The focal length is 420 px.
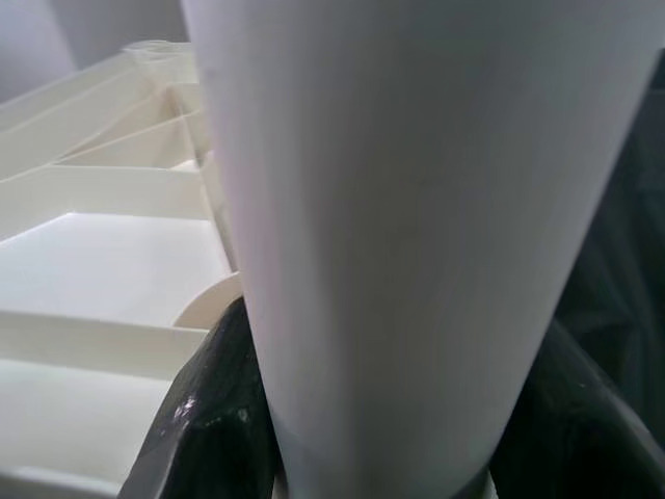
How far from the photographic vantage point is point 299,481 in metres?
0.064

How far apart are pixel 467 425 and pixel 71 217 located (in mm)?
276

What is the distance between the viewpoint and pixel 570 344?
0.202ft

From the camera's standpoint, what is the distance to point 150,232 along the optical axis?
24.3 cm

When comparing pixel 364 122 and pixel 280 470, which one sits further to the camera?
pixel 280 470

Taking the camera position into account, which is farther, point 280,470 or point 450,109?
point 280,470

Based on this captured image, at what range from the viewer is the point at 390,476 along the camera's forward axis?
5.7 cm

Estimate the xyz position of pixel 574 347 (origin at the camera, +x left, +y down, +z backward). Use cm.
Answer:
(-3.5, 1.5, -6.1)

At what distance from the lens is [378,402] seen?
0.173 ft

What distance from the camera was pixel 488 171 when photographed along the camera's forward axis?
0.149 ft

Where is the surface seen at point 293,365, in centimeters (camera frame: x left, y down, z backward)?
(0.5, 1.6, -5.4)

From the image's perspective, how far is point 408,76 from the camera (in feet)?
0.135

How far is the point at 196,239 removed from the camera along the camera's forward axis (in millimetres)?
235

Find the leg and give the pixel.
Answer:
[416,207]

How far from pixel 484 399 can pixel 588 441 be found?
0.048ft

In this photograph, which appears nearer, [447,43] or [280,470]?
[447,43]

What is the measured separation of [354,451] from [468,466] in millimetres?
17
